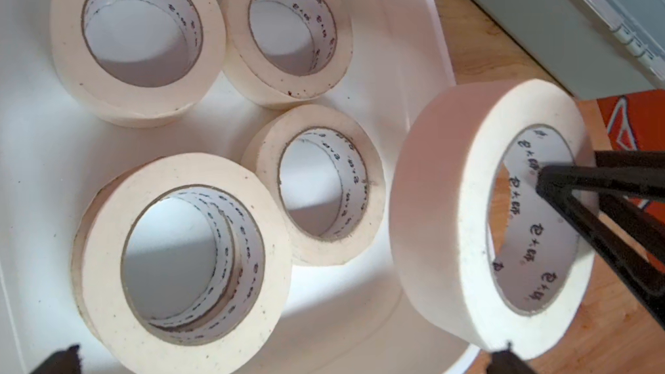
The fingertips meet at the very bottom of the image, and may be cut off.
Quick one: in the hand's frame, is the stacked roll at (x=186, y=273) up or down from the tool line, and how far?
14 centimeters down.
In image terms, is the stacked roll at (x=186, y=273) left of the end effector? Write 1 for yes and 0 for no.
1
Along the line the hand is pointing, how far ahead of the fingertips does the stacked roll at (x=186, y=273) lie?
Around 17 centimeters.
